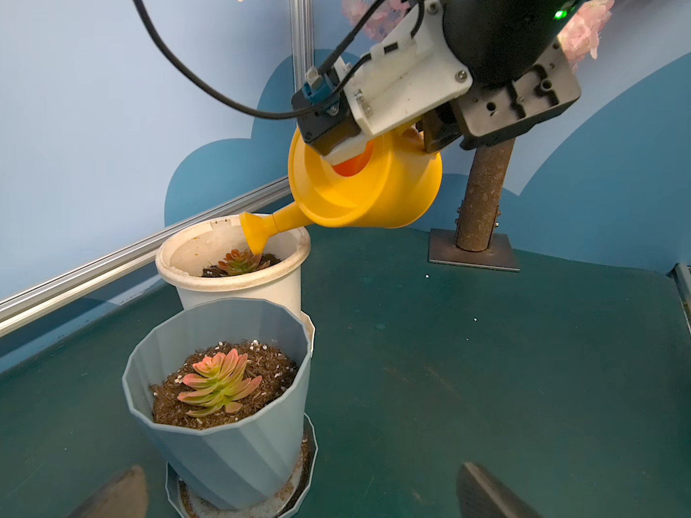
- Need the left-right offset of the smaller succulent @ (240,262) wrt the fingertips.
- 69 millimetres to the left
- From the wrist camera, does the pink-green succulent @ (218,384) show up left or right of the gripper?
- left
- Quick sanity check: is the yellow watering can @ (367,190) closer than 440 millimetres to the end effector tips? Yes or no?
- yes
- Could you estimate how far the blue pot @ (232,454) is from the fingertips of the gripper?
- 117 millimetres
- The white pot @ (242,293): still ahead of the fingertips after they advance 90 millimetres in the direction they face? Yes or no?
- yes
- How far is the pink-green succulent @ (218,384) in front of your fingers, counting only the direction they point?
- 125 millimetres
- Check whether the white pot @ (242,293) lies right of the TCP. Yes or no?
- no
- Forward gap along the gripper's axis between gripper tips and the smaller succulent @ (240,262)?
- 266 millimetres
